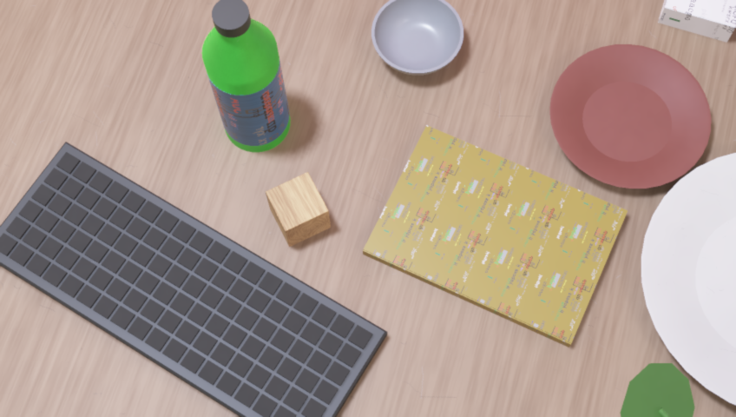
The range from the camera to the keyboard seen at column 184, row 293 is 39.1 inches.
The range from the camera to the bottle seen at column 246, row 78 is 36.4 inches.
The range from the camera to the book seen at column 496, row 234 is 39.8 inches.
